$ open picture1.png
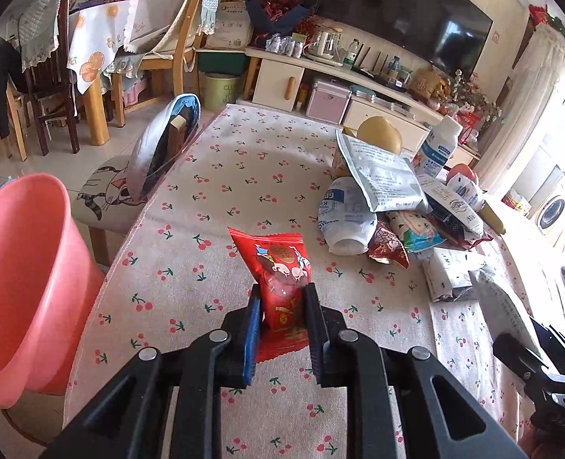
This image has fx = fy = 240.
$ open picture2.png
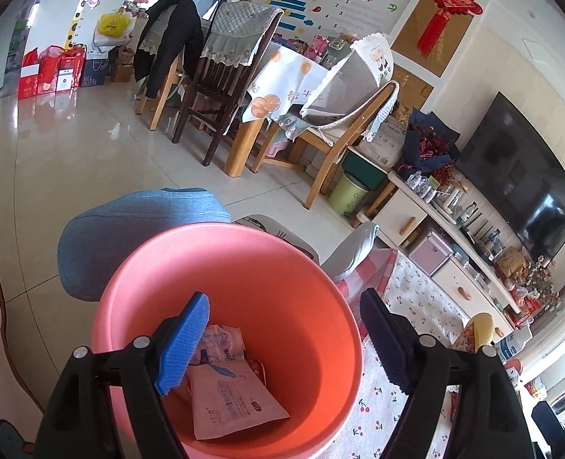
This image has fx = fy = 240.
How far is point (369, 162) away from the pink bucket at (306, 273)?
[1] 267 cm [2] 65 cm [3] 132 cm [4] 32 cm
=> 3
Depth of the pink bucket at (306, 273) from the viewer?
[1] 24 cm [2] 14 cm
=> 1
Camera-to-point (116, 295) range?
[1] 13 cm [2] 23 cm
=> 1
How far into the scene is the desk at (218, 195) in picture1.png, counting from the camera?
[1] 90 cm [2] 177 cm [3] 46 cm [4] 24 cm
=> 4
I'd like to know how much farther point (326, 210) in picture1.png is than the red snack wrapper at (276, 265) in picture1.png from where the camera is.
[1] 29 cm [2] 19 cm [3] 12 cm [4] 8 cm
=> 3
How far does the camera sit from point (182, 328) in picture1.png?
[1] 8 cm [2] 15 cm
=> 2
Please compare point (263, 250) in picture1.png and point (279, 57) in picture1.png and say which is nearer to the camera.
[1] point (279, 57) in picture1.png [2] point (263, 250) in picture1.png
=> 2
